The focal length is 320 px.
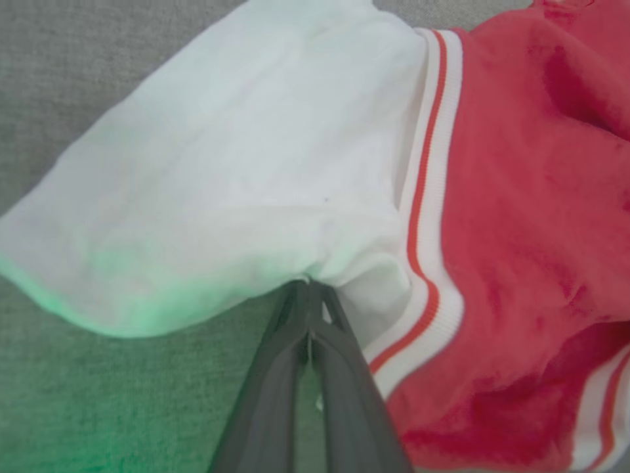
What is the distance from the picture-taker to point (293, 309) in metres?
0.08

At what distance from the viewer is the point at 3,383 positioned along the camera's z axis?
68mm

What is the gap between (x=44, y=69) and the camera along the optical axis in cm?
7.7

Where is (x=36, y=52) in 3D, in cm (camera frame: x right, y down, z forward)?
(-7.2, -4.8, 7.7)

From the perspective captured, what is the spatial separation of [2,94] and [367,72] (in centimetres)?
10.1

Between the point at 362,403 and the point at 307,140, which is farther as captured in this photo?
the point at 307,140

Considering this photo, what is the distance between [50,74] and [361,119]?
0.288ft

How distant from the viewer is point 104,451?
0.07 metres

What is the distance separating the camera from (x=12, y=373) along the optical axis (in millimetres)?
69

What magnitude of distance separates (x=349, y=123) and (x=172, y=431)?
0.10 m

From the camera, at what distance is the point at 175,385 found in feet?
0.27

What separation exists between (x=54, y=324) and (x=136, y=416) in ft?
0.10

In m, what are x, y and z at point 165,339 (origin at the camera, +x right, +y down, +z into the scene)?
(-0.038, 0.026, 0.081)

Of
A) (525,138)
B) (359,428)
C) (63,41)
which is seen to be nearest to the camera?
(359,428)

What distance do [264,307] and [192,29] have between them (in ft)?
0.28

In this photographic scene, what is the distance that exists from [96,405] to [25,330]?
0.078 ft

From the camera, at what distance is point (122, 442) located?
75 millimetres

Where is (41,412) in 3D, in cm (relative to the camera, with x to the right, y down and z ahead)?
(-6.2, 4.0, 7.0)

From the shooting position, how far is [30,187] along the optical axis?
73 mm

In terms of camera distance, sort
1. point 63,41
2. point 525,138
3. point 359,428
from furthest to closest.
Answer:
1. point 525,138
2. point 63,41
3. point 359,428

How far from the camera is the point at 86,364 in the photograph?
74 mm

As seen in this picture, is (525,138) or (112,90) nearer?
(112,90)

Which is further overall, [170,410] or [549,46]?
[549,46]
